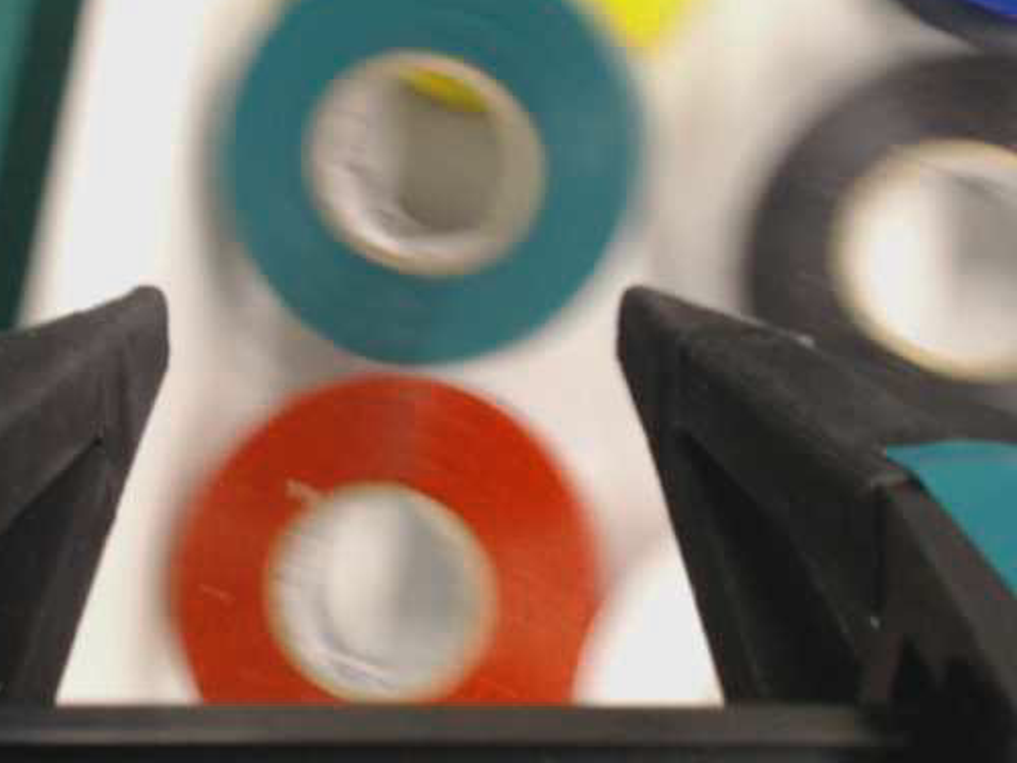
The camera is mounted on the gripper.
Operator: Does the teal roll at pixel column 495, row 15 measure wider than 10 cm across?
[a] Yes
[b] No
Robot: b
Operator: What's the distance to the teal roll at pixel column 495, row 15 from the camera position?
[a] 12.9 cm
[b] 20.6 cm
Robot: b
